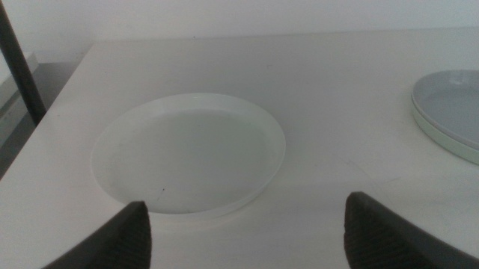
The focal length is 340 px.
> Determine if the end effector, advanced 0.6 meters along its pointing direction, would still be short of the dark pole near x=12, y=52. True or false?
false
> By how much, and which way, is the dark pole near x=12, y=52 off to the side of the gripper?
Best guess: 246 millimeters left.
